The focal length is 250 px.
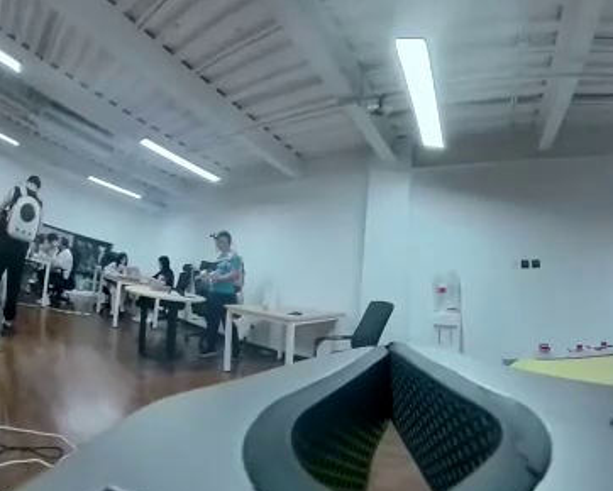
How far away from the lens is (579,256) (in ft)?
5.248

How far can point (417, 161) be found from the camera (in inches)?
109.91

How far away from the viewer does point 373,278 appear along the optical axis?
279.7 centimetres

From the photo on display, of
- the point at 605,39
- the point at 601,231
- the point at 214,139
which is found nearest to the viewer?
the point at 605,39

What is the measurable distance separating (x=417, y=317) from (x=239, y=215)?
3271 mm

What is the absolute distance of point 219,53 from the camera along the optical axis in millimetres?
2102

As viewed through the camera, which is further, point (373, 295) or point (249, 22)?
point (373, 295)

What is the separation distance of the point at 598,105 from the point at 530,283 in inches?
83.57

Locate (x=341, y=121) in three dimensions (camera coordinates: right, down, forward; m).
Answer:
(0.352, -1.481, 2.839)

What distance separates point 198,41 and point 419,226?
292.1 cm

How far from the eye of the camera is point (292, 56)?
2.025m

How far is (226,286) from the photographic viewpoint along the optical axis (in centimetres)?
346.9

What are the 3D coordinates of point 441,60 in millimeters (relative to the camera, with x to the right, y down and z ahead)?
(1033, -1576, 1602)

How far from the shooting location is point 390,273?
269.4cm

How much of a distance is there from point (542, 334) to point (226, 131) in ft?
13.714

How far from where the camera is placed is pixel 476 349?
7.035 ft

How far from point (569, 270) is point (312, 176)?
11.487 feet

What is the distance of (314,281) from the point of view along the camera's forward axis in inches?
134.55

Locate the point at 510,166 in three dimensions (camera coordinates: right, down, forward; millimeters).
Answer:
(2206, -858, 2124)

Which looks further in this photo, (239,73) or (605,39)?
(239,73)

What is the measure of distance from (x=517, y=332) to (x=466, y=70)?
103.25 inches

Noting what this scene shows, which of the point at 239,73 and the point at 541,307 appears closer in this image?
the point at 541,307

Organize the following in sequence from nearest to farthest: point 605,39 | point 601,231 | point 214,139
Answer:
point 605,39
point 601,231
point 214,139
